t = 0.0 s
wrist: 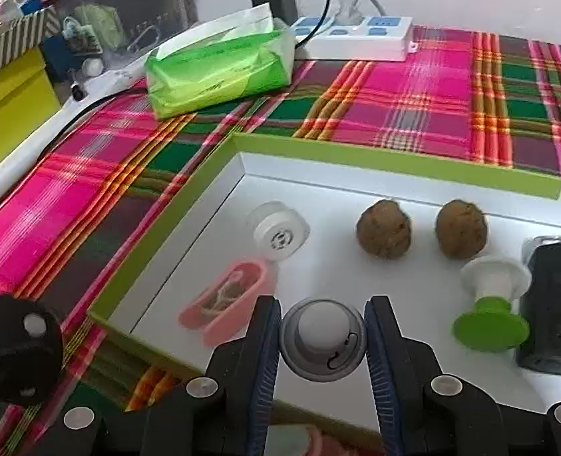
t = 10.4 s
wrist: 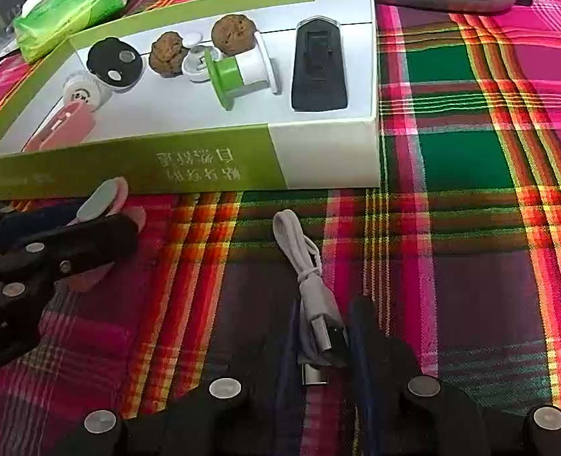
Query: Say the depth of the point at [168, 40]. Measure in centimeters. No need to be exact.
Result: About 23 centimeters.
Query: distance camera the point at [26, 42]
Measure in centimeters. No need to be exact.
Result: About 35 centimeters.
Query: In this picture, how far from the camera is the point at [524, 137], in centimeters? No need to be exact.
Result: About 16 centimeters.
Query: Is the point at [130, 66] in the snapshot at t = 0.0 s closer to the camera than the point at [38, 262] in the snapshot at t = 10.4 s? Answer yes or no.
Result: No.
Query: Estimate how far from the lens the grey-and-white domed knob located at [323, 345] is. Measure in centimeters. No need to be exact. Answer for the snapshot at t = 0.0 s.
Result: About 10 centimeters.
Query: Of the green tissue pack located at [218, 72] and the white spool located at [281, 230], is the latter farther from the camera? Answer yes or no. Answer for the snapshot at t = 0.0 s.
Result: No.
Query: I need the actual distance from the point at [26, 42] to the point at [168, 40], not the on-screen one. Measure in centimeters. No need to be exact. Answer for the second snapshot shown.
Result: About 26 centimeters.
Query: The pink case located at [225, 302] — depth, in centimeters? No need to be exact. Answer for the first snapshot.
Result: About 19 centimeters.
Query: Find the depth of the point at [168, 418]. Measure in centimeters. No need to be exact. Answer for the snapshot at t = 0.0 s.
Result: About 7 centimeters.
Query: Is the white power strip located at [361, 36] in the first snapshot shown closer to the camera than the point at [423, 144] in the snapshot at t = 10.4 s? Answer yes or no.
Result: No.
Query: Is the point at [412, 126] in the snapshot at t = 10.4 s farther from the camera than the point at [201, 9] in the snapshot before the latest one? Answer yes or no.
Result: No.
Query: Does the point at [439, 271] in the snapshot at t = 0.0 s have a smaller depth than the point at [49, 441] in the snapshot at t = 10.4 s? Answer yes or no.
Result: No.
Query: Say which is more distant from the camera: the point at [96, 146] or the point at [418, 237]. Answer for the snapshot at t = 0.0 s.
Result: The point at [96, 146].
